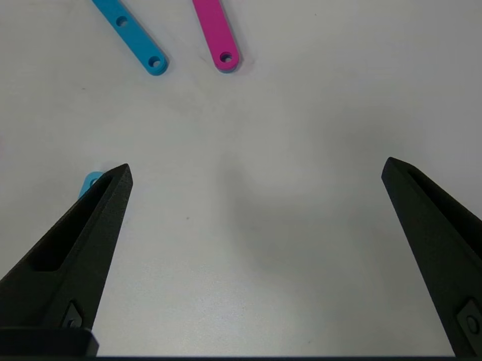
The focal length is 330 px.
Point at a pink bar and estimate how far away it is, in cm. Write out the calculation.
Pixel: (217, 33)
Endpoints: (205, 38), (230, 29)
Apparent size = √((230 - 205)² + (38 - 29)²) = 27 px
True size ≈ 2.0 cm
Depth = focal length · true size / apparent size = 330 · 2.0 / 27 = 24.4 cm
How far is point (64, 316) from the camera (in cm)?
7.2
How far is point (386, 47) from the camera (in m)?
0.244
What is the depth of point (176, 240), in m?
0.235
